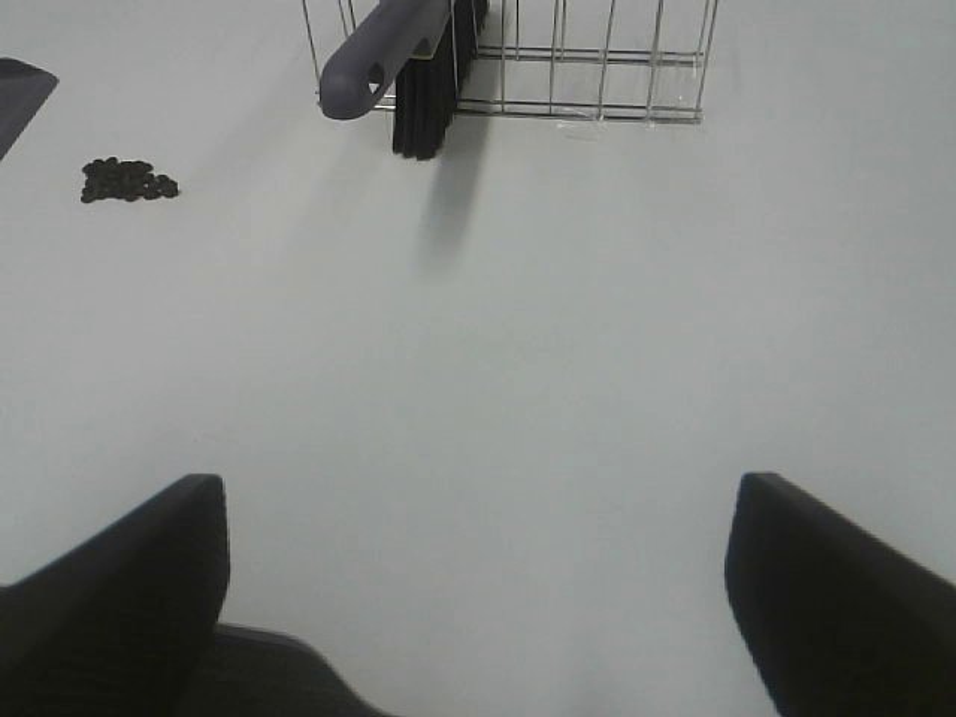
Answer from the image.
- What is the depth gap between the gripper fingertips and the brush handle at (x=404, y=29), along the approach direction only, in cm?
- Approx. 37.1 cm
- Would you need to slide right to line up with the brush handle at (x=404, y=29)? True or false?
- False
